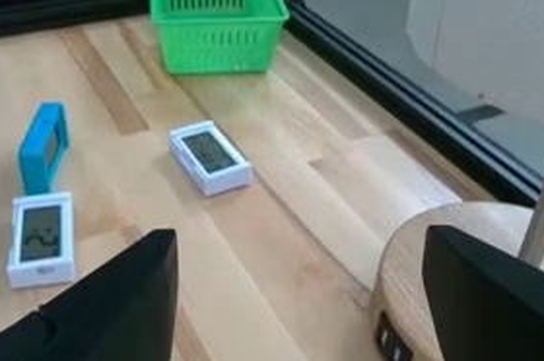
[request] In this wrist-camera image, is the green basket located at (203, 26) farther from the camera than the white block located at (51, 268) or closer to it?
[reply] farther
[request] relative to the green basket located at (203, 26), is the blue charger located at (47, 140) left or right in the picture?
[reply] left
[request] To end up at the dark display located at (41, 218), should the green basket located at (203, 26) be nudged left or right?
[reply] left
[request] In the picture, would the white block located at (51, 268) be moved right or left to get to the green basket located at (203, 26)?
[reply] right
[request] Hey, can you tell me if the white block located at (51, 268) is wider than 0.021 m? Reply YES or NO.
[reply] YES
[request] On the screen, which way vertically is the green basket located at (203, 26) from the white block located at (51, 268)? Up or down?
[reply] up
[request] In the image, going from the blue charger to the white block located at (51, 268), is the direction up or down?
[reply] down
